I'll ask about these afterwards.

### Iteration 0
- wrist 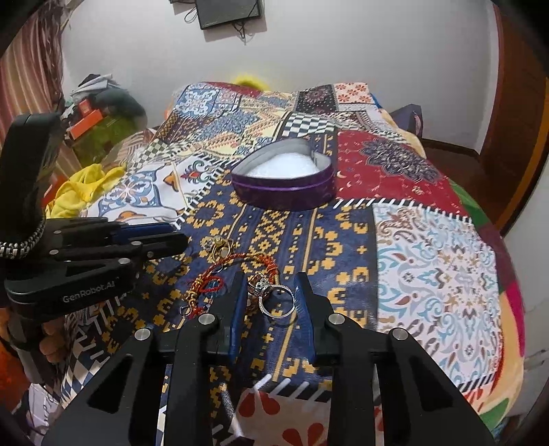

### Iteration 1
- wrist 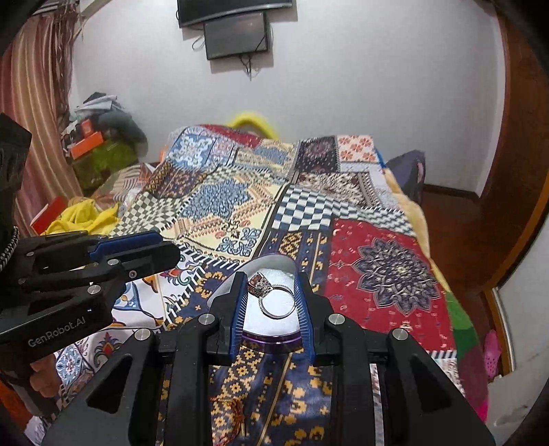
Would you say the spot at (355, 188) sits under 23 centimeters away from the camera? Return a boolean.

False

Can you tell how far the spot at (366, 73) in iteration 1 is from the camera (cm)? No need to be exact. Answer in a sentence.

Relative to the camera, the spot at (366, 73) in iteration 1 sits at a depth of 96 centimeters.

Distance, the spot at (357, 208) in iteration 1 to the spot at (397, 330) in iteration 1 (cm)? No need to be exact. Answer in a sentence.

The distance of the spot at (357, 208) in iteration 1 from the spot at (397, 330) in iteration 1 is about 33 centimeters.

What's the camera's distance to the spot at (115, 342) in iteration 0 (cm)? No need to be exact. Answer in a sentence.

The camera sees the spot at (115, 342) in iteration 0 at a depth of 11 centimeters.

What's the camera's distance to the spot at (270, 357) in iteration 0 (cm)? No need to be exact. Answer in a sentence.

The distance from the camera to the spot at (270, 357) in iteration 0 comes out to 10 centimeters.

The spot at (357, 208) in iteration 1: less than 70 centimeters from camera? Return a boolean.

True

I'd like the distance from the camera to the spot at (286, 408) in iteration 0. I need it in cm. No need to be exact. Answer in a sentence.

The estimated depth of the spot at (286, 408) in iteration 0 from the camera is 8 centimeters.

